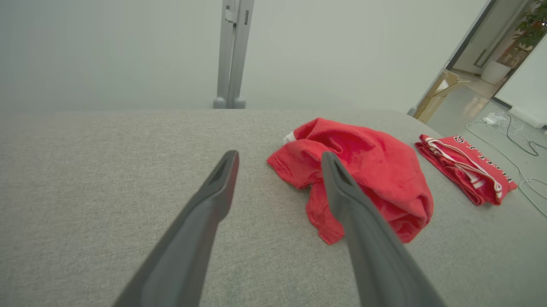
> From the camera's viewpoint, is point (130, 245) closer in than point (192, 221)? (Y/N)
N.
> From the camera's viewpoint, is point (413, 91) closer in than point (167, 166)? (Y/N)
N.
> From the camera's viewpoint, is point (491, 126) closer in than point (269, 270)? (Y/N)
N.
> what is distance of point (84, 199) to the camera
Around 20.1 cm.
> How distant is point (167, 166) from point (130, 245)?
Around 9.8 cm.
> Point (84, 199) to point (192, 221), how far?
Around 21.3 cm.
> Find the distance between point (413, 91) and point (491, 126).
Around 203.9 cm.
